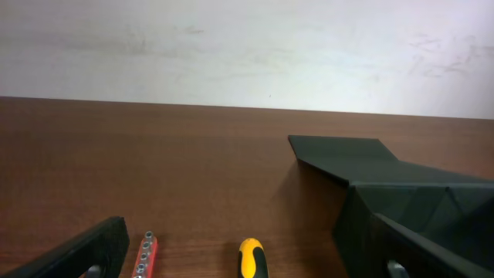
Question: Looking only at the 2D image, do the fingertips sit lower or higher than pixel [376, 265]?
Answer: higher

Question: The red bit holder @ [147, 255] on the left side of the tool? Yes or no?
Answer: yes

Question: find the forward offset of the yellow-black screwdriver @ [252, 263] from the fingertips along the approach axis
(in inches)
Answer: approximately 3.5 in

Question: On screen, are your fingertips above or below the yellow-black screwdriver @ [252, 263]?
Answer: above

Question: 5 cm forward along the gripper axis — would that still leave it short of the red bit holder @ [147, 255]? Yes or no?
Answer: yes

